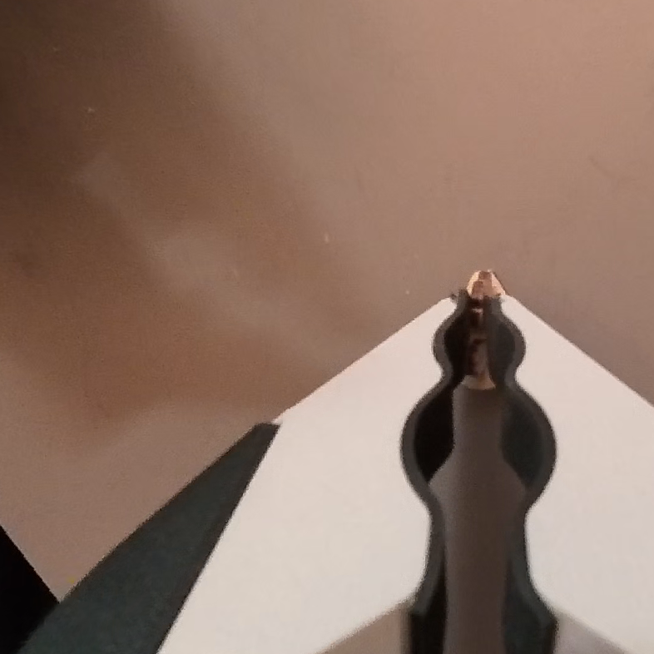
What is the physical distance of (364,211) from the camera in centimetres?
17.1

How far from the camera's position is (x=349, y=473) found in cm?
8.7

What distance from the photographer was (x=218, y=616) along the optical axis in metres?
0.072

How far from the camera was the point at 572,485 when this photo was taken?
0.259 ft

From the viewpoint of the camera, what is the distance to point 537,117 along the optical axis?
0.151 metres

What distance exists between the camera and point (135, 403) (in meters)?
0.205

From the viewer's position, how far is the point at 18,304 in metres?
0.212

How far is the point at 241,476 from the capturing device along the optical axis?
90 mm
